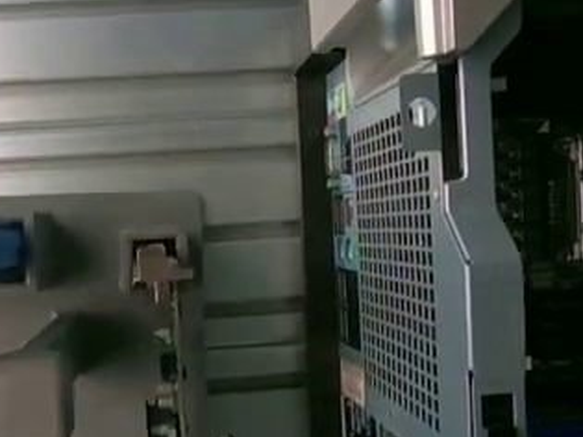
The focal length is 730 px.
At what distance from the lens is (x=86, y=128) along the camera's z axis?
367 mm

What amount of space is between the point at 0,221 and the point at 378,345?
170mm

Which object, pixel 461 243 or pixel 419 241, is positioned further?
pixel 419 241

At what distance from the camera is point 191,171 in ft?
1.234

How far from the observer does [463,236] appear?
231 millimetres

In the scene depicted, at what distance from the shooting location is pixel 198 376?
37.0cm

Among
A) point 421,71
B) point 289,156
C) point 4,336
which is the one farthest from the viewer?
point 289,156

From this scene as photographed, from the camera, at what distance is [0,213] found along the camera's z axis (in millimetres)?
352

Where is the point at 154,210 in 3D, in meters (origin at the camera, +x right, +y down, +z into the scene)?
(-0.070, -0.004, 0.368)

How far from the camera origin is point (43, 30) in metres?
0.363

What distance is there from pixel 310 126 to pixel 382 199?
8.5 cm

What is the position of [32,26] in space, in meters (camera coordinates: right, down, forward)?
(-0.132, -0.098, 0.362)

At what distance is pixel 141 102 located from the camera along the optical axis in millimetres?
372

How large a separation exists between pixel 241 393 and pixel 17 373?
17.5cm

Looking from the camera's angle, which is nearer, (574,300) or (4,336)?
(4,336)

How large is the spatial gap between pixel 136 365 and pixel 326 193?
0.130 meters

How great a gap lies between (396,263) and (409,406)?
2.09 inches

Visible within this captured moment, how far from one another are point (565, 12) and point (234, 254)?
203 millimetres

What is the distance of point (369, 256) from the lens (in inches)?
12.47

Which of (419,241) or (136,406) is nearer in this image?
(419,241)

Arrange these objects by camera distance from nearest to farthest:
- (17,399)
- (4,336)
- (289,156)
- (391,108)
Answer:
(17,399) < (391,108) < (4,336) < (289,156)

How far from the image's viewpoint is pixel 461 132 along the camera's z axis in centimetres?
24.0

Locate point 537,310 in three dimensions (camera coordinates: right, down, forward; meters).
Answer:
(0.122, 0.047, 0.386)
